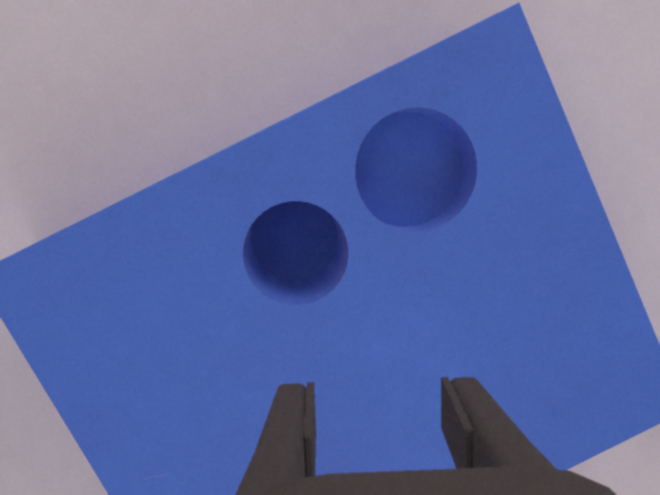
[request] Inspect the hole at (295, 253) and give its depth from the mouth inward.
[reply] About 4 cm
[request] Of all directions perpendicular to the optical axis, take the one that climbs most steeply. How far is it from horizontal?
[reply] About 9 degrees
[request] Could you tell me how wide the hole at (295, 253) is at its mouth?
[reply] About 3 cm
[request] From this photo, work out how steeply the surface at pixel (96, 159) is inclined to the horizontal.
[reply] About 0 degrees
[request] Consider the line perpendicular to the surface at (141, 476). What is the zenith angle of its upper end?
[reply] About 0 degrees
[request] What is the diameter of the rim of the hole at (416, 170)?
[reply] About 4 cm
